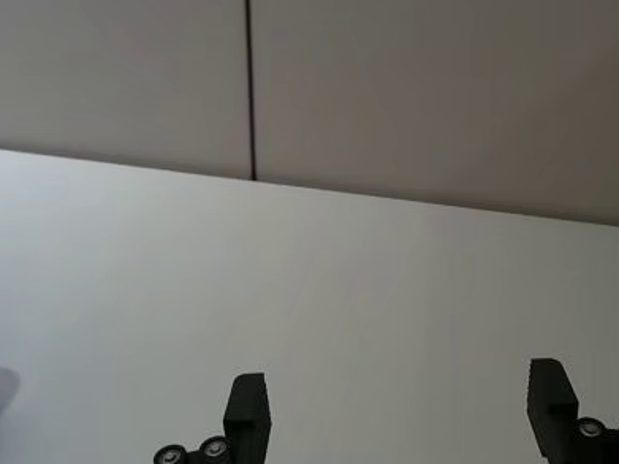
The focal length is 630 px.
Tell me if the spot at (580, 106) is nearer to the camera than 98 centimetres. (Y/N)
Y
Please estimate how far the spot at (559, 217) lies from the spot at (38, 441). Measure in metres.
approximately 0.417 metres
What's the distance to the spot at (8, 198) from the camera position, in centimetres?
approximately 53.0 centimetres
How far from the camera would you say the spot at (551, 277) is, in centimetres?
approximately 45.8 centimetres
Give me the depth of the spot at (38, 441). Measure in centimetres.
approximately 35.6 centimetres
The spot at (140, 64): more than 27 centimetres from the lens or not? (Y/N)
Y
